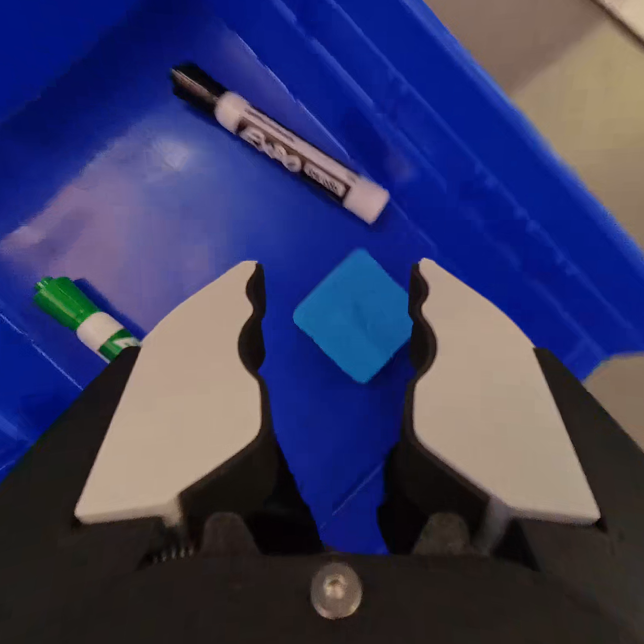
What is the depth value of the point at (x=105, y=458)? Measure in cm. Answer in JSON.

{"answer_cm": 7}

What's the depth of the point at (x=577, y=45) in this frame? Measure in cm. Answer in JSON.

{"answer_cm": 23}

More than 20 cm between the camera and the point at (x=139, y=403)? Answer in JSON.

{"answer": false}

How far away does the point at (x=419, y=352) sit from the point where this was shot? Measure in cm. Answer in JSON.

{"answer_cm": 10}

